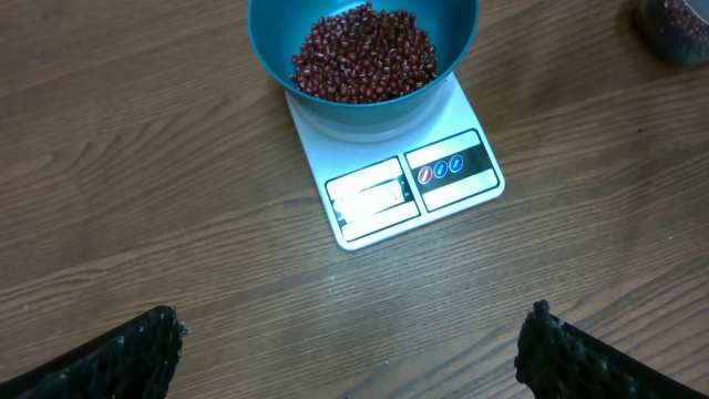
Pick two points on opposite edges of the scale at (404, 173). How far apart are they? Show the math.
Actual span ≈ 15.1 cm
Opposite edges: (314, 174), (475, 115)
Span in pixels = √((475 − 314)² + (174 − 115)²) = 171 px
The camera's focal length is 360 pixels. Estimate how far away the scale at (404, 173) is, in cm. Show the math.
Depth = focal length × actual span ÷ span in pixels = 360 × 15.1 ÷ 171 = 31.8 cm
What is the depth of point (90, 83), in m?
0.378
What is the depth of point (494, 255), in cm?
30.4
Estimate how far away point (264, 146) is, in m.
0.345
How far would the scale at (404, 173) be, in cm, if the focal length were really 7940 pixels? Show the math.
Depth = focal length × actual span ÷ span in pixels = 7940 × 15.1 ÷ 171 = 701.1 cm
